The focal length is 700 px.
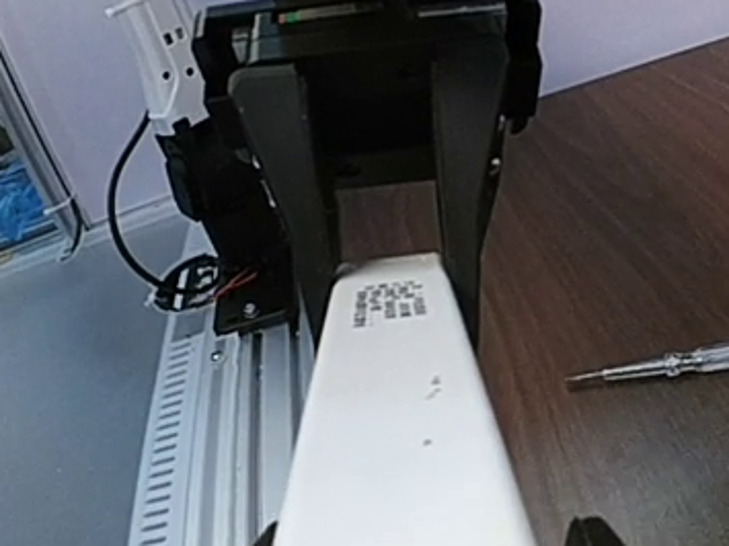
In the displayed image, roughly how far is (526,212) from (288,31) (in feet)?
1.296

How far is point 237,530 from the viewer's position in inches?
14.98

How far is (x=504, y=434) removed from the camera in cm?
37.8

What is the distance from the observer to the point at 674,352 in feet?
1.240

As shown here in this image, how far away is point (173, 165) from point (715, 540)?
1.436 feet

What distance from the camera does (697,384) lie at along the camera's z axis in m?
0.352

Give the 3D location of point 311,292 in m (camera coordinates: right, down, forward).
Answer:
(-0.013, 0.005, 0.170)

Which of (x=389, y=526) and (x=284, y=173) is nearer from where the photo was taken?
(x=389, y=526)

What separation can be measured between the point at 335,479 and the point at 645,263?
408 millimetres

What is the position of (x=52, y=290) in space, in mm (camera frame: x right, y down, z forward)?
(-338, 26, 708)

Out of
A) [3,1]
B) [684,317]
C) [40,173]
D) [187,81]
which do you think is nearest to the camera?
[684,317]

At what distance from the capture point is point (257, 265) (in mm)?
577

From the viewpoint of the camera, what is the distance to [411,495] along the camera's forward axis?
0.082 metres

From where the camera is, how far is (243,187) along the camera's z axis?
0.532 metres

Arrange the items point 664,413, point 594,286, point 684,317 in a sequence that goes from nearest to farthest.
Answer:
point 664,413 < point 684,317 < point 594,286

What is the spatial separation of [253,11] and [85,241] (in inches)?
26.15

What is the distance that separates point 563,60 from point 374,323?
694 mm

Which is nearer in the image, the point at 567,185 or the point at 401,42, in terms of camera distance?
the point at 401,42

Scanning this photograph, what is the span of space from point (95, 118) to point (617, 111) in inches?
21.95

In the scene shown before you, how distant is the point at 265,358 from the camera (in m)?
0.503

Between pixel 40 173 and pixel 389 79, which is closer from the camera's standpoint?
pixel 389 79

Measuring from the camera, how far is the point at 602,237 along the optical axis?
0.488 m

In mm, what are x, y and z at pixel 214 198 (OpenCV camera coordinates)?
(-115, -56, 526)
